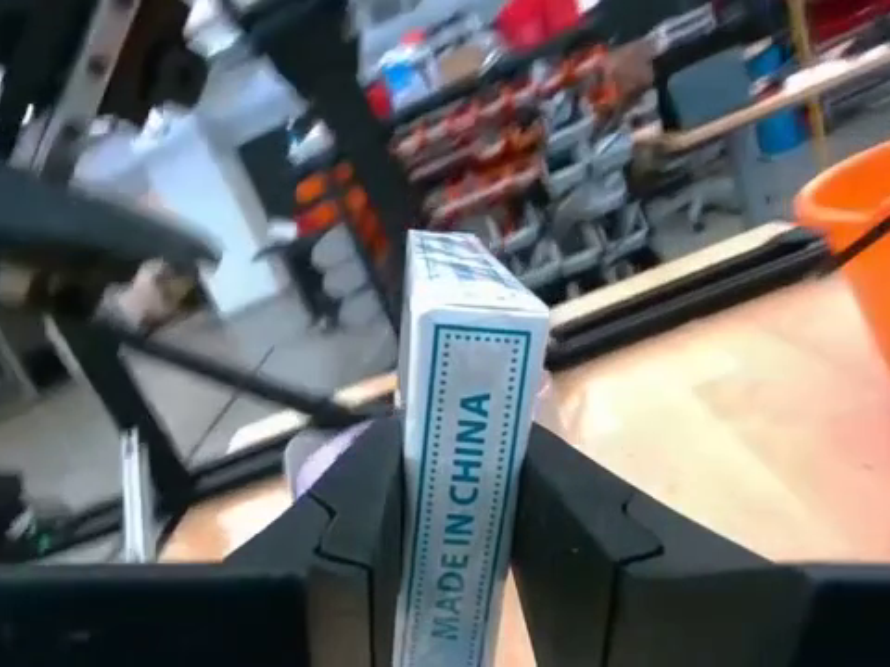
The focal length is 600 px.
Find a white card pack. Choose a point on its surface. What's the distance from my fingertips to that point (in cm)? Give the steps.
Where the fingertips would meet: pixel (446, 439), depth ≈ 10.9 cm
White card pack: pixel (473, 317), depth ≈ 8.1 cm
Ahead = object depth - fingertip depth = 8.1 - 10.9 = -2.8 cm
Right of the fingertips ≈ 0.1 cm
Down from the fingertips ≈ -2.1 cm
Straight-line distance = √(ahead² + right² + down²) = √((-2.8)² + 0.1² + (-2.1)²) = 3.5 cm
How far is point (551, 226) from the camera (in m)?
2.15
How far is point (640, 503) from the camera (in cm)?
7.1
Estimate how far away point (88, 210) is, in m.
0.15
